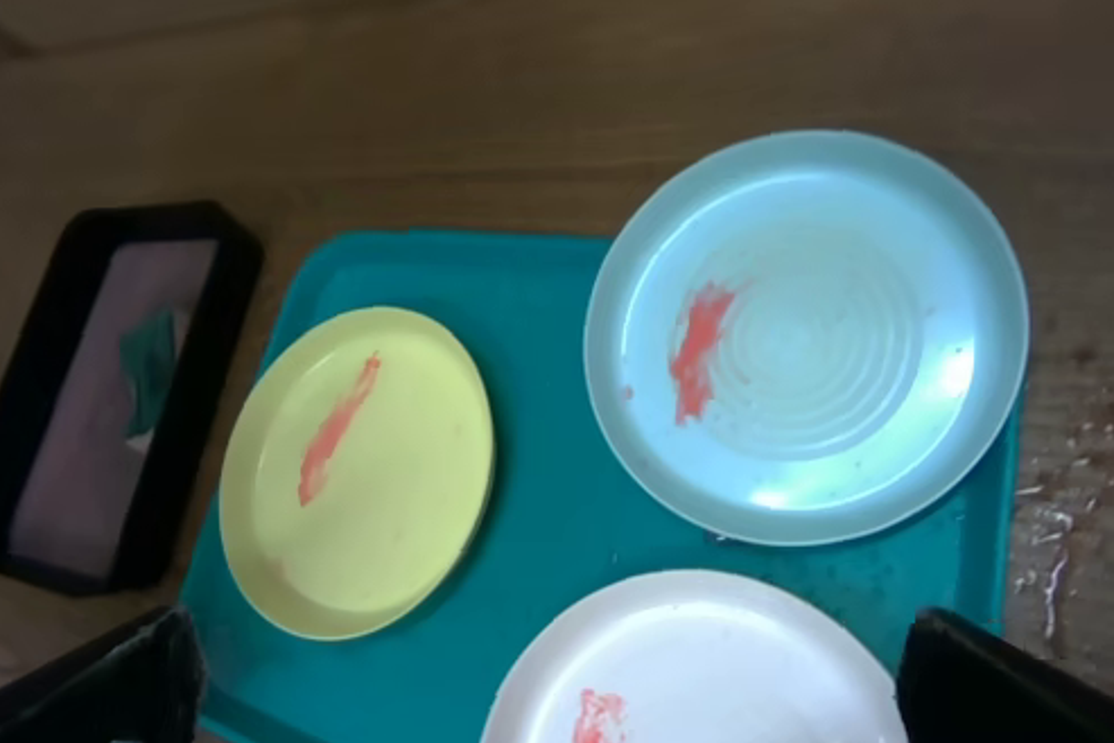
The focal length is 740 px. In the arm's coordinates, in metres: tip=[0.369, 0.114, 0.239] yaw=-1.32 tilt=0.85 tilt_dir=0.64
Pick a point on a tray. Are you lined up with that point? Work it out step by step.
Tray: pixel (360, 710)
Spot straight below the gripper: (773, 638)
Offset right in the image: about -0.211 m
Offset up in the image: about -0.037 m
Image right, in the arm's axes = (cos(yaw), sin(yaw)) = (cos(-1.32), sin(-1.32)) = (0.248, -0.969)
Image up, in the arm's axes = (-sin(yaw), cos(yaw)) = (0.969, 0.248)
Move = offset right * image right + offset up * image up = -0.211 * (0.248, -0.969) + (-0.037) * (0.969, 0.248) = (-0.088, 0.195) m
Target = tip + move = (0.369, 0.114) + (-0.088, 0.195) = (0.281, 0.309) m
Length of the move = sqrt((-0.088)^2 + 0.195^2) = 0.214 m
Lined up (within 0.02 m)? 0.214 >= 0.02, so no
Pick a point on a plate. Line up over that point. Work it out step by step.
Plate: pixel (360, 448)
Spot straight below the gripper: (773, 638)
Offset right in the image: about -0.225 m
Offset up in the image: about 0.103 m
Image right, in the arm's axes = (cos(yaw), sin(yaw)) = (cos(-1.32), sin(-1.32)) = (0.248, -0.969)
Image up, in the arm's axes = (-sin(yaw), cos(yaw)) = (0.969, 0.248)
Move = offset right * image right + offset up * image up = -0.225 * (0.248, -0.969) + 0.103 * (0.969, 0.248) = (0.044, 0.244) m
Target = tip + move = (0.369, 0.114) + (0.044, 0.244) = (0.413, 0.358) m
Length of the move = sqrt(0.044^2 + 0.244^2) = 0.248 m
Lined up before the move (within 0.02 m)? 0.248 >= 0.02, so no
